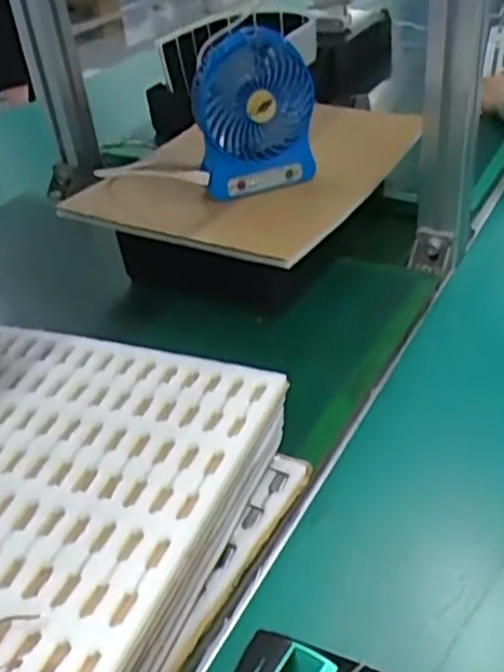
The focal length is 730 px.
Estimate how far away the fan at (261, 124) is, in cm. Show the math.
Opposite edges: (252, 25), (252, 195)
Real span ≈ 15.2 cm
Span in the image = 195 - 25 = 170 px
Distance = focal length × real span / span in the image = 730 × 15.2 / 170 = 65.3 cm
